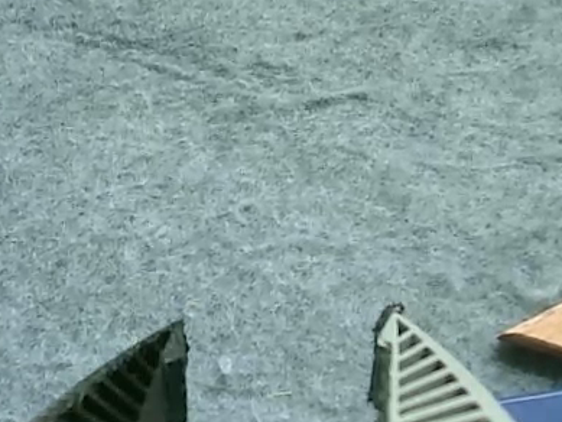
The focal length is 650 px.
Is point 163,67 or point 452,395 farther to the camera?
point 163,67

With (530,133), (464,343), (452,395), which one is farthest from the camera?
(530,133)

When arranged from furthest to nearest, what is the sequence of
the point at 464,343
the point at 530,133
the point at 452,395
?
the point at 530,133
the point at 464,343
the point at 452,395

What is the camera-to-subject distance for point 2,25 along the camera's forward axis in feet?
0.757

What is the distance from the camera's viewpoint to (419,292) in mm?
187

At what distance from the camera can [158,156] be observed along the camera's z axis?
8.19 inches

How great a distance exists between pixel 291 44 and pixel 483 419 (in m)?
0.154

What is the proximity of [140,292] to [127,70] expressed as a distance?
8.0 cm

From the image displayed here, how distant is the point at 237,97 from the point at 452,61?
0.070 m

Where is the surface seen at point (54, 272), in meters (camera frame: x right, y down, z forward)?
(-0.069, 0.018, 0.192)

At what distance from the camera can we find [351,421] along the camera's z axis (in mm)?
172

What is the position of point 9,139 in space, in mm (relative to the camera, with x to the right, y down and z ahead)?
(-90, -24, 212)

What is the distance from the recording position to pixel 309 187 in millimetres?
202

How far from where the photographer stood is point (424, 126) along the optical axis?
210 mm

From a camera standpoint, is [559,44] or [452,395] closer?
[452,395]

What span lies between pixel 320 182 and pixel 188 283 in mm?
51

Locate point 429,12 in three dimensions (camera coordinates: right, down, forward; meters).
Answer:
(0.049, -0.066, 0.227)

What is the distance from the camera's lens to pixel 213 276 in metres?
0.190

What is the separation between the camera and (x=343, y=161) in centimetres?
20.5

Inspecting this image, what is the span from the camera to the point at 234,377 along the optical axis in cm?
17.7

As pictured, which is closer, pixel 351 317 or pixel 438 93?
pixel 351 317

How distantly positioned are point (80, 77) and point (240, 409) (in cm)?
12.4
